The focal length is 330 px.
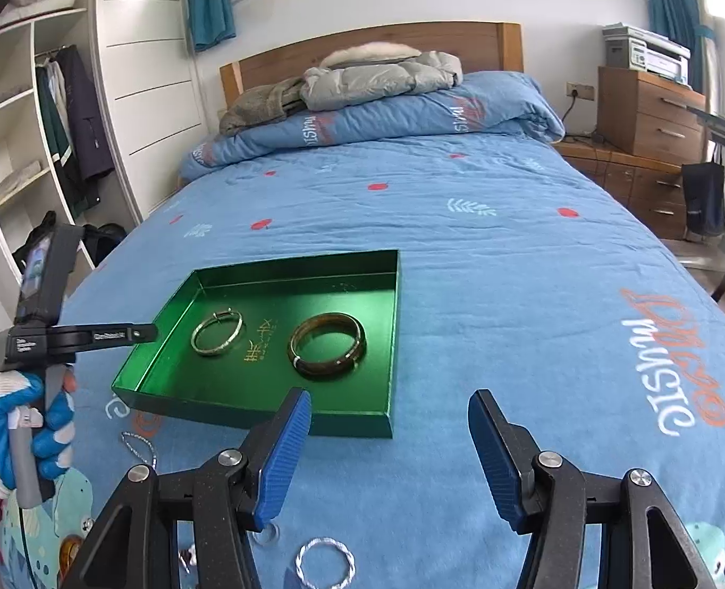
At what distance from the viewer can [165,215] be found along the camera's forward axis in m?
0.877

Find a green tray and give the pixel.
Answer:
(390,349)

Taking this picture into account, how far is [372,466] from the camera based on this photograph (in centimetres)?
21.0

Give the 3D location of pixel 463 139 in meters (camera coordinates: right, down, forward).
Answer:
(0.330, -0.526, 0.979)

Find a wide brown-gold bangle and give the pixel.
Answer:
(328, 353)

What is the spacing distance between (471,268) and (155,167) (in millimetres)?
1628

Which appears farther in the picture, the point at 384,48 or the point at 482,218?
the point at 384,48

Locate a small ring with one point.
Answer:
[268,534]

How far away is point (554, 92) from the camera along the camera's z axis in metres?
1.237

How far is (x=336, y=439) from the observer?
0.232 metres

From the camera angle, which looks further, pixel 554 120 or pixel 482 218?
pixel 554 120

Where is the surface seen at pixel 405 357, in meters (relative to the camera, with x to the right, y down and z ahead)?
(0.038, 0.057, 0.290)

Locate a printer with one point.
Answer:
[646, 57]

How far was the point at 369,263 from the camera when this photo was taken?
0.391 m

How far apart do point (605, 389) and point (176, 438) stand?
1.270 feet

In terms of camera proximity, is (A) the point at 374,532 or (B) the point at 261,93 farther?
(B) the point at 261,93

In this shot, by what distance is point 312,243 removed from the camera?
1.647 feet

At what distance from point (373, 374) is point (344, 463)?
86 mm

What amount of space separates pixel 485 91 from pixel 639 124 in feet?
2.503

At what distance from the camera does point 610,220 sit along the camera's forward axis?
1.482ft

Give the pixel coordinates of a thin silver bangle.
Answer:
(217,334)

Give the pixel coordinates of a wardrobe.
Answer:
[26,121]

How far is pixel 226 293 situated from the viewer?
16.75 inches
